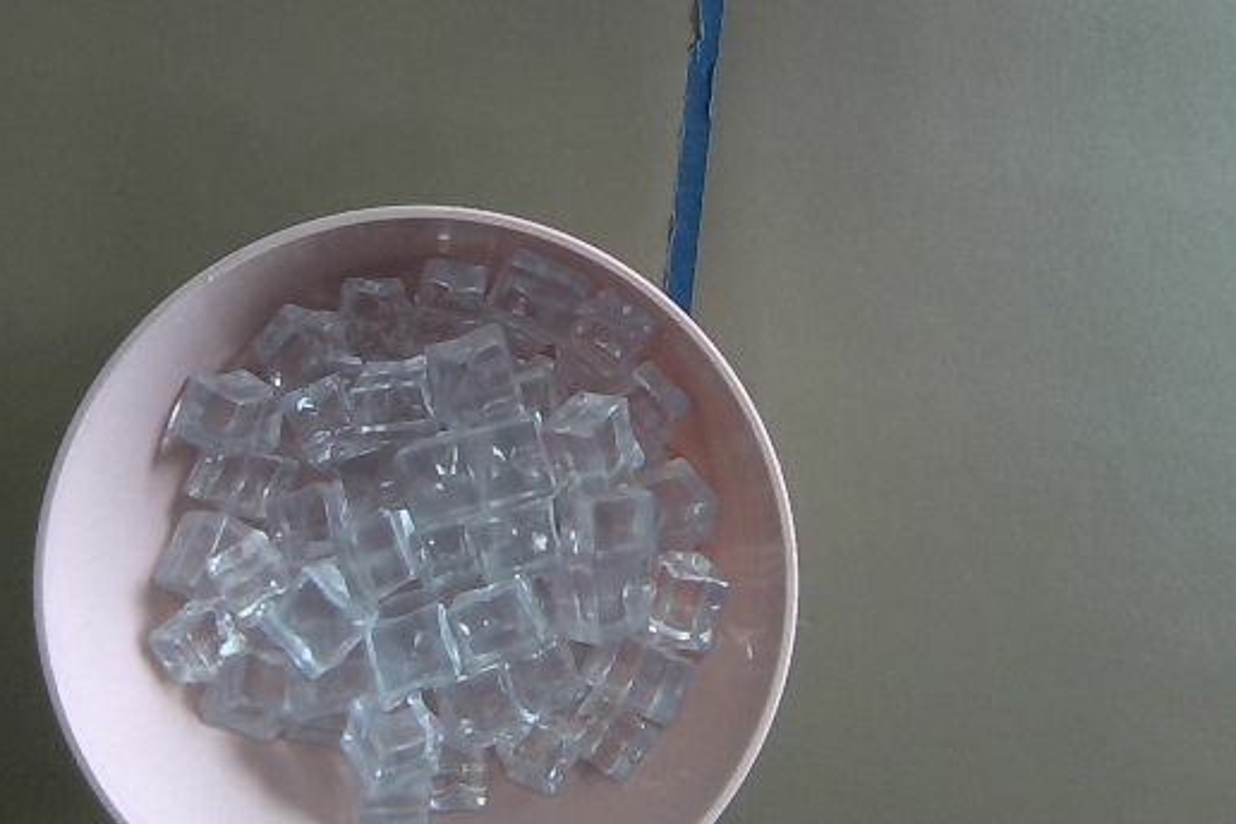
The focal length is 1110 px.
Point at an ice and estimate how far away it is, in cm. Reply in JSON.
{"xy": [691, 592], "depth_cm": 34.1}
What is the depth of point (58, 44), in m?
0.389
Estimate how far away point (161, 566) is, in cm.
34.3
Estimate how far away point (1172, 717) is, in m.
0.400
